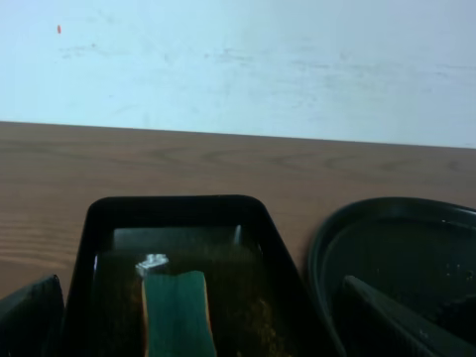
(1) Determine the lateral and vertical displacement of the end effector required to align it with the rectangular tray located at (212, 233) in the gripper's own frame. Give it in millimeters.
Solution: Right 16 mm, down 144 mm
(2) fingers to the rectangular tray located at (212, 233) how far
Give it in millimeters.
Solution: About 272 mm
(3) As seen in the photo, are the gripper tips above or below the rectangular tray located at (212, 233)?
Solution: Below
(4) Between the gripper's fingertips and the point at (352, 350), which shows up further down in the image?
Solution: The point at (352, 350)
